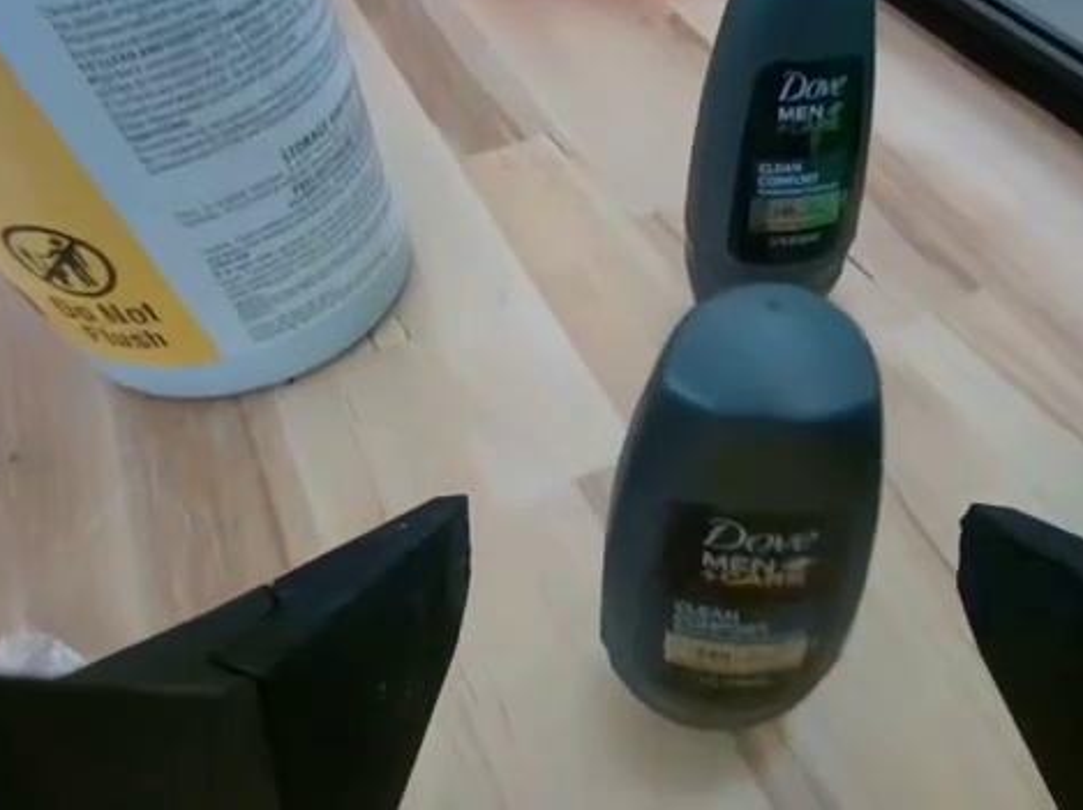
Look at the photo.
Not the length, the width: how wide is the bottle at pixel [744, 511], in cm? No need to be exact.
4

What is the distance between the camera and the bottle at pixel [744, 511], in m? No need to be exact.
0.10

